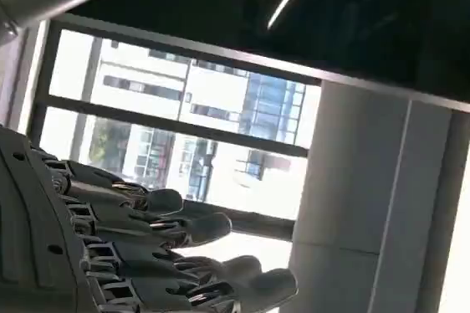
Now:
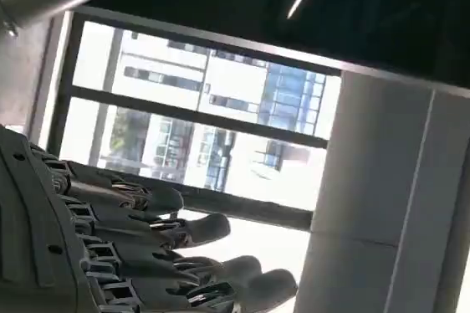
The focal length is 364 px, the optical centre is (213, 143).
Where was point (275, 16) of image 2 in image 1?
[255, 25]
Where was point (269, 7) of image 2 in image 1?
[249, 16]
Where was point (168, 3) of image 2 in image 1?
[143, 11]
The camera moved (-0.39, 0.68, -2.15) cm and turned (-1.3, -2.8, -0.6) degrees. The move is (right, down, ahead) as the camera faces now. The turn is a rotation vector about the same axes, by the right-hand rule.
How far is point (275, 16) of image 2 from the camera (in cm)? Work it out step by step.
In image 1: (255, 25)
Lens distortion: small
Without the rotation = (255, 25) rotated by (1.3, 2.8, 0.6) degrees = (275, 15)
Disparity in y = 15 - 16 = -1 px, too small to triangulate
Estimated depth ≈ 46.3 cm
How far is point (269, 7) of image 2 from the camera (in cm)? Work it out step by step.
In image 1: (249, 16)
Lens distortion: small
Without the rotation = (249, 16) rotated by (1.3, 2.8, 0.6) degrees = (269, 6)
Disparity in y = 6 - 7 = -1 px, too small to triangulate
Estimated depth ≈ 46.1 cm
